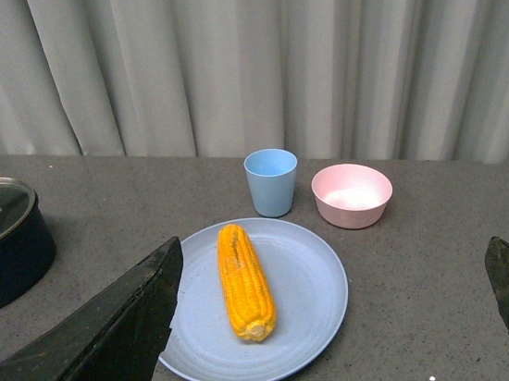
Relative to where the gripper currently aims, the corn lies 5.8 centimeters left and 23.1 centimeters down.
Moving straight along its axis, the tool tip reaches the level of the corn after 17.6 centimeters.
